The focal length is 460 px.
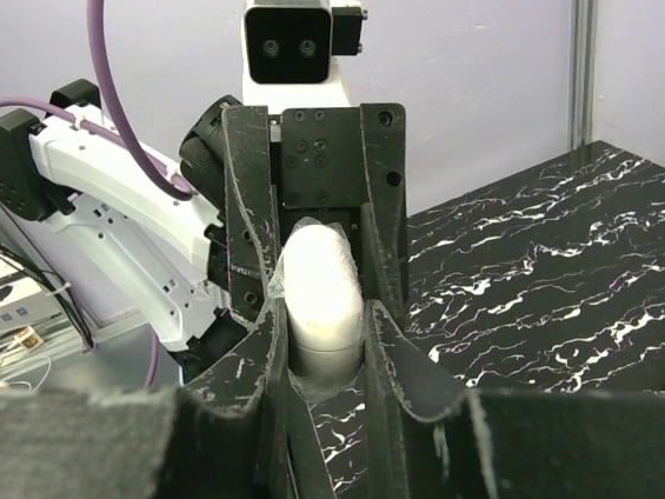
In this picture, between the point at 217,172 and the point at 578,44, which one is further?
the point at 578,44

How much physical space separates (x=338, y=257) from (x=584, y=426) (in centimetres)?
11.4

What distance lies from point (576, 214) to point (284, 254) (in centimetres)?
72.6

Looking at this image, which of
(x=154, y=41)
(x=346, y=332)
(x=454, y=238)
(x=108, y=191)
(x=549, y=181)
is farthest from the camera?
(x=549, y=181)

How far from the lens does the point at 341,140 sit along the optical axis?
0.23 m

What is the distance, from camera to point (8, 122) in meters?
0.36

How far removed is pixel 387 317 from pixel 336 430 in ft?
1.56

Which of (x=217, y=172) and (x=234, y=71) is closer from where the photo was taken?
(x=217, y=172)

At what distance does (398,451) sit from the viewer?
0.05 m

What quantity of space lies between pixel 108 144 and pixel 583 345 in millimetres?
559

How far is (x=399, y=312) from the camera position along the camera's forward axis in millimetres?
165

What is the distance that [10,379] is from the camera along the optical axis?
0.80 meters

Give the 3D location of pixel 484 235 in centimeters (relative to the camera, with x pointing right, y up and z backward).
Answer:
(25.4, 2.3, -76.8)

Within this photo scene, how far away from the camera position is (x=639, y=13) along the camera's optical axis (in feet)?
2.34

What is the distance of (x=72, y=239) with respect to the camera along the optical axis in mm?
463

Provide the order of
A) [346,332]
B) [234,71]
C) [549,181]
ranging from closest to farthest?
[346,332], [234,71], [549,181]

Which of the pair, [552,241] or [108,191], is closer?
[108,191]

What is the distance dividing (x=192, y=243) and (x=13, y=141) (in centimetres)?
16.6

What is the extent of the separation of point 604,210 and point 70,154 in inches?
29.48

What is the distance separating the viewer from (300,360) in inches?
3.66

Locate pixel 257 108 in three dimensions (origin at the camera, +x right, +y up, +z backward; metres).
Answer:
(-0.035, 0.065, -0.214)

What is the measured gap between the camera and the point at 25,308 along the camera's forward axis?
89.9 centimetres

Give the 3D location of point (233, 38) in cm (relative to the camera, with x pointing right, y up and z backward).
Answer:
(-14.7, 31.4, -68.1)
